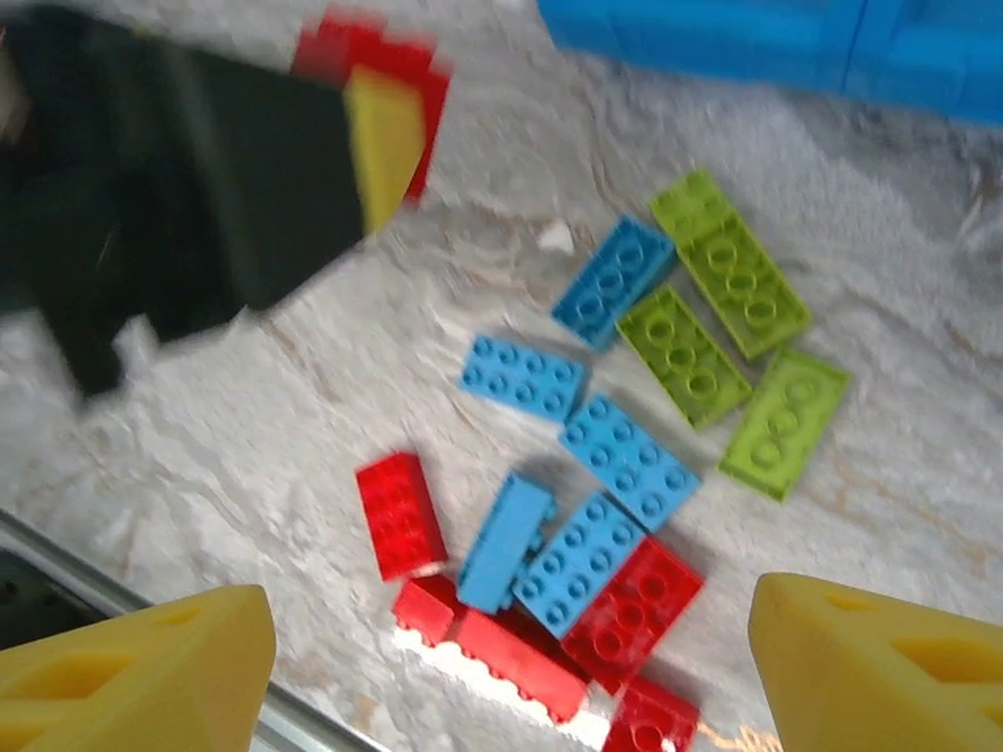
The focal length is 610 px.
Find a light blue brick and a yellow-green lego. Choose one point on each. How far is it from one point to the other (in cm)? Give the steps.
Light blue brick: at (510, 536), depth ≈ 28.6 cm
Yellow-green lego: at (698, 376), depth ≈ 28.0 cm
Offset in the image plane ≈ 11.4 cm
Depth offset = 28.6 − 28.0 = 0.6 cm
Distance = √(offset in the image plane² + depth offset²) = √(11.4² + 0.6²) = 11.4 cm
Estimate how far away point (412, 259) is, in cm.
37.9
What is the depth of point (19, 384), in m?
0.51
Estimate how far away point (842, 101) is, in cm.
29.8
